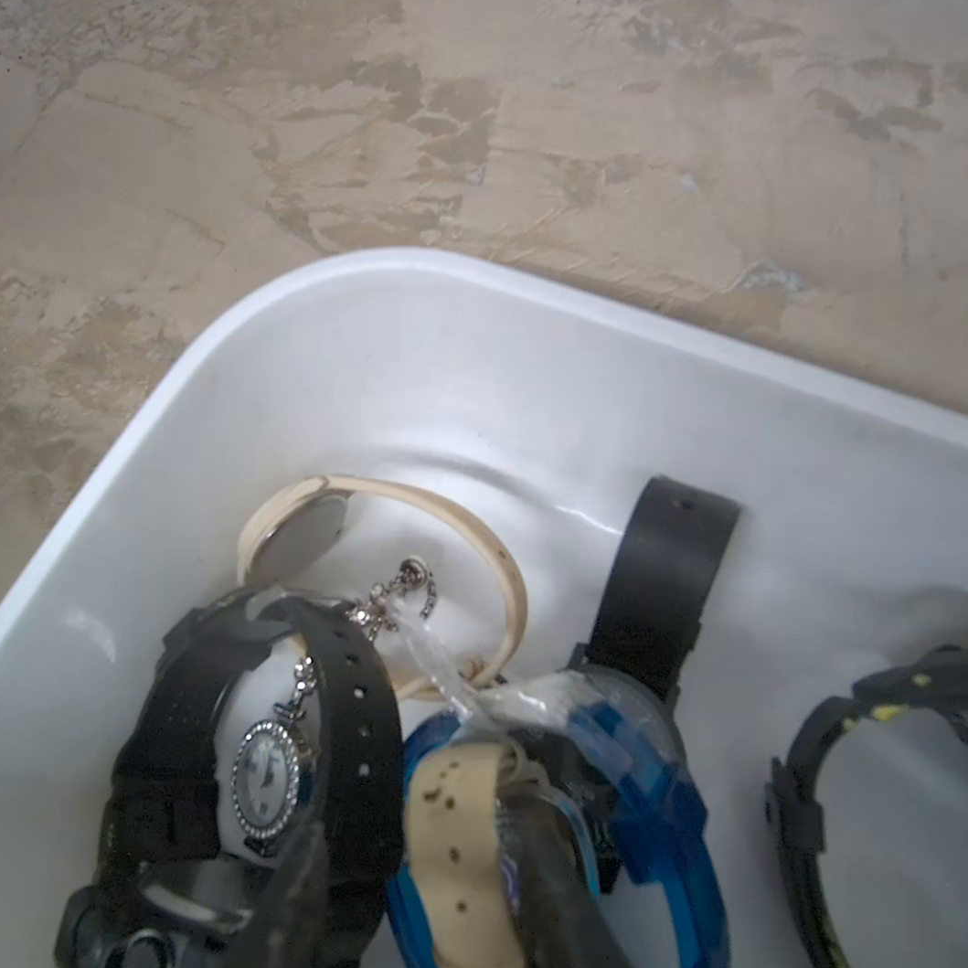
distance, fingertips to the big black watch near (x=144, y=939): 55 millimeters
